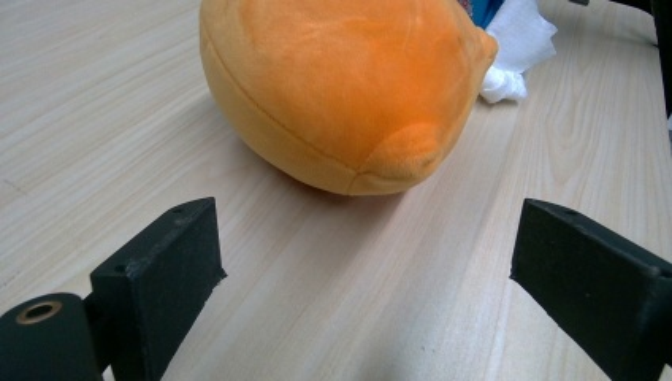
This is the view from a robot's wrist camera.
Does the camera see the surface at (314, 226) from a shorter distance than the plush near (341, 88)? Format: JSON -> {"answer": false}
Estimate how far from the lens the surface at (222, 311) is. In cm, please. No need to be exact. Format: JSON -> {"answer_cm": 15}
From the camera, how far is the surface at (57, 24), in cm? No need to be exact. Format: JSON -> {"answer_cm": 28}
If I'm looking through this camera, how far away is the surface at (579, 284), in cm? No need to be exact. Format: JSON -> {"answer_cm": 8}
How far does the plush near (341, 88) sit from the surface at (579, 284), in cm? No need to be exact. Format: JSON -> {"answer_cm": 9}
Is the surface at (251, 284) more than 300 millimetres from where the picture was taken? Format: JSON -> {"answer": false}
